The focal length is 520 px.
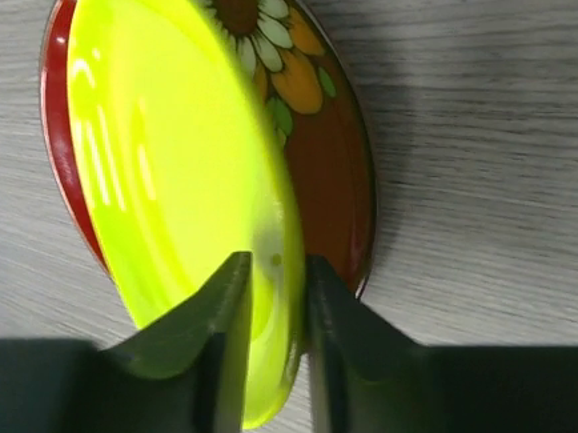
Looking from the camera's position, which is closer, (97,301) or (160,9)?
(160,9)

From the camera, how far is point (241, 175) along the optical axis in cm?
16.4

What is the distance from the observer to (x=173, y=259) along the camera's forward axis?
0.668 feet

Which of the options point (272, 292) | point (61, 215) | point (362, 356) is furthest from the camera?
point (61, 215)

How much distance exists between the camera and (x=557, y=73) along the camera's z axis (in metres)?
0.126

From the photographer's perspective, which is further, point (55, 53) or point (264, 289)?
point (55, 53)

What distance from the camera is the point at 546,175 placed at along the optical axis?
136 mm

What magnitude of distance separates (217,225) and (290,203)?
6.5 cm

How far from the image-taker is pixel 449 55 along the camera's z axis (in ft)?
0.453

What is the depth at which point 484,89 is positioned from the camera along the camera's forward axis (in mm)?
136

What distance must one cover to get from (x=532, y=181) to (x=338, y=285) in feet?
0.211

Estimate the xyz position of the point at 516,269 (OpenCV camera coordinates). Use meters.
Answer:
(0.065, 0.015, 0.150)

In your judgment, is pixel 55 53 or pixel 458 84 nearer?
pixel 458 84

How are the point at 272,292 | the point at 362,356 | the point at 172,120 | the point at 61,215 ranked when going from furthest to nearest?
the point at 61,215
the point at 172,120
the point at 272,292
the point at 362,356

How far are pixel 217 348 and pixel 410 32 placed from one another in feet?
0.339

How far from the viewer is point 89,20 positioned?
17.2 cm

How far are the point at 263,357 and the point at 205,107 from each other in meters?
0.080

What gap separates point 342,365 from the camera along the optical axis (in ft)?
0.229

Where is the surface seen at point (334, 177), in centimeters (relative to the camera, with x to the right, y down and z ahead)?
(1.1, -1.0, 13.0)

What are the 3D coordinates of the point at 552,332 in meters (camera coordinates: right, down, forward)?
(0.076, 0.033, 0.151)

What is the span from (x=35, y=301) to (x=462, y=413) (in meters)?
0.353

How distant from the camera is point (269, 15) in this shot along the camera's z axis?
0.130 metres

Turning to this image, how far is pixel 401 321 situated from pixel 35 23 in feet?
0.669
